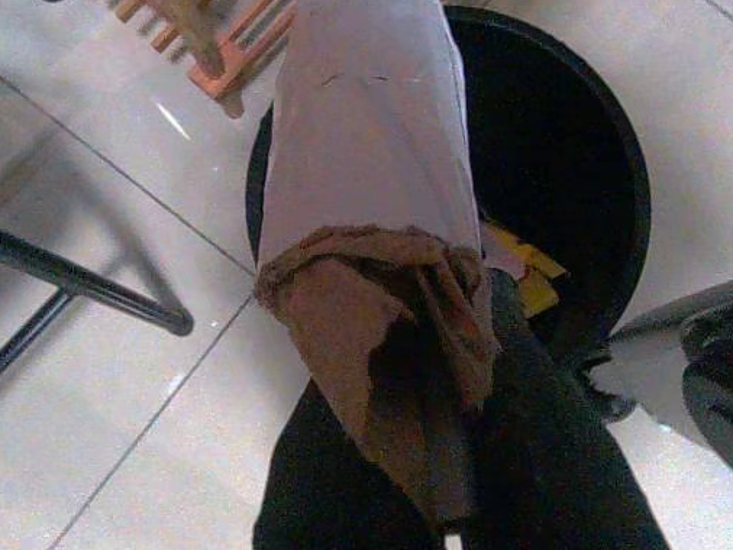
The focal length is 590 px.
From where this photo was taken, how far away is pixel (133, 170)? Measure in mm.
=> 627 millimeters
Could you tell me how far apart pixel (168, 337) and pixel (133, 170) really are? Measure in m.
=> 0.18 meters
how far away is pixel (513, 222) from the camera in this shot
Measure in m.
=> 0.54 meters
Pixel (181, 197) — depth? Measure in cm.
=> 62 centimeters
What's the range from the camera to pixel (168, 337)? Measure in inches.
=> 24 inches
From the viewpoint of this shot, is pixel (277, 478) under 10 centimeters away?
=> yes
